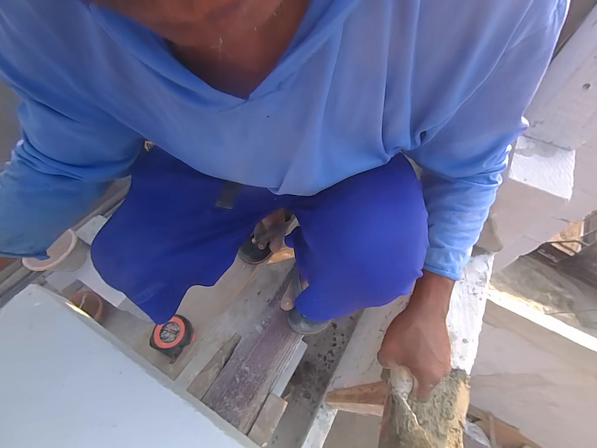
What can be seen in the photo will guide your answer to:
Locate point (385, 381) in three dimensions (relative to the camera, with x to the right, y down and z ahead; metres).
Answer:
(0.197, 0.355, 0.589)

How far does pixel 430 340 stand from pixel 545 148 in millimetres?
458

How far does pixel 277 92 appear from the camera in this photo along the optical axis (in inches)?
6.76

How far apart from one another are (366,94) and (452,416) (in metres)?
0.509

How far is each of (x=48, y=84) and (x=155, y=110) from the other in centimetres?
7.8

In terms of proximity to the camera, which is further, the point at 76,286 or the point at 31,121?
the point at 76,286

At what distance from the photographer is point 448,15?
14.7cm

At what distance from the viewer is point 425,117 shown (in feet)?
0.652

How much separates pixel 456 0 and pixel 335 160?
12.6 centimetres

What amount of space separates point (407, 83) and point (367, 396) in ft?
2.506

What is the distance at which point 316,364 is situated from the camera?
1.743m

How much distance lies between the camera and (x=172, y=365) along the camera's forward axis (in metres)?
0.486

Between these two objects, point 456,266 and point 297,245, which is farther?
point 297,245

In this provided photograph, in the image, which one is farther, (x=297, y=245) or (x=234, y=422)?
(x=234, y=422)

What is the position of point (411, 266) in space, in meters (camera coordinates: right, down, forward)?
(0.107, 0.040, 0.246)

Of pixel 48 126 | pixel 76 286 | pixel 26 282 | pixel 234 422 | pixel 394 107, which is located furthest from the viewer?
pixel 76 286

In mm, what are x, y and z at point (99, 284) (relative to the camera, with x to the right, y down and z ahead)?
(-1442, 431, 1880)

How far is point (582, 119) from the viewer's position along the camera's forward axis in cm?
47.2

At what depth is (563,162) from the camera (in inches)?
18.47

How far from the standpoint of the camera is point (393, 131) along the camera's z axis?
0.213 metres

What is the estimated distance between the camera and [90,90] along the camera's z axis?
0.222m

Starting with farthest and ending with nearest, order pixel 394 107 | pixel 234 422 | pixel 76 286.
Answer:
1. pixel 76 286
2. pixel 234 422
3. pixel 394 107

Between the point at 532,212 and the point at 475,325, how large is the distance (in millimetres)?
236
